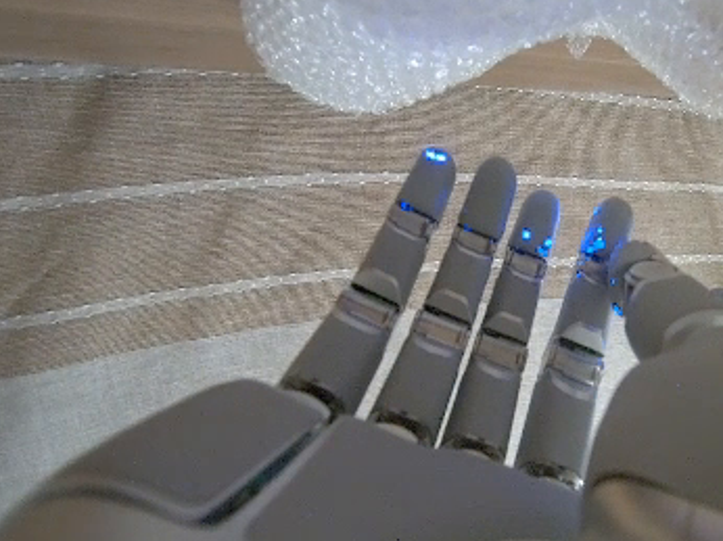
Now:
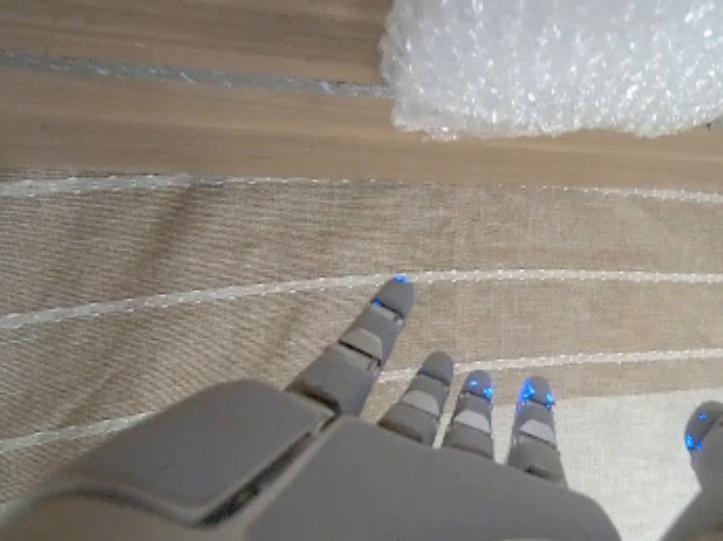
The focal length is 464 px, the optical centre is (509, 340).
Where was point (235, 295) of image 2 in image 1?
[163, 192]
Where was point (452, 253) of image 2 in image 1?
[384, 154]
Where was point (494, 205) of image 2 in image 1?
[425, 105]
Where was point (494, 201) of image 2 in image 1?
[425, 100]
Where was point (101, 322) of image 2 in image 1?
[31, 216]
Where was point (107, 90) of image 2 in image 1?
out of view
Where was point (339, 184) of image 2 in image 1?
[261, 79]
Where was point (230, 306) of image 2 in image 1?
[160, 203]
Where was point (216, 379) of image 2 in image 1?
[155, 274]
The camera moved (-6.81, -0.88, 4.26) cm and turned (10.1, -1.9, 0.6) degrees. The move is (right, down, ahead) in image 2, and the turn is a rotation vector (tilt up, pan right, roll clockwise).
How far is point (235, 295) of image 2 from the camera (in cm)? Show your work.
Match in image 1: (163, 192)
Lens distortion: small, but non-square pixels can throw off triangulation
Estimated depth ≈ 49.3 cm
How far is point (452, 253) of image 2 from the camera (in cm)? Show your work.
Match in image 1: (384, 154)
Lens distortion: small, but non-square pixels can throw off triangulation
Estimated depth ≈ 56.6 cm
